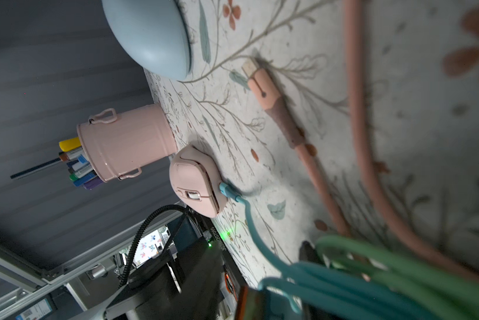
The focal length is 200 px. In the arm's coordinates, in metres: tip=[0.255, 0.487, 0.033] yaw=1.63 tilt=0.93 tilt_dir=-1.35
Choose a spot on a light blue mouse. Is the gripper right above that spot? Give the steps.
Light blue mouse: at (143, 17)
Going straight down, the gripper lands at: (296, 227)
Error right in the image ≈ -0.121 m
Error up in the image ≈ 0.086 m
Image right, in the arm's axes = (cos(yaw), sin(yaw)) = (cos(1.63), sin(1.63)) = (-0.059, 0.998)
Image up, in the arm's axes = (-sin(yaw), cos(yaw)) = (-0.998, -0.059)
Move = error right * image right + error up * image up = -0.121 * (-0.059, 0.998) + 0.086 * (-0.998, -0.059) = (-0.079, -0.126) m
Target = tip + move = (0.255, 0.487) + (-0.079, -0.126) = (0.176, 0.361) m
Length of the move = sqrt((-0.079)^2 + (-0.126)^2) = 0.149 m
Lined up (within 0.02 m)? 0.149 >= 0.02, so no
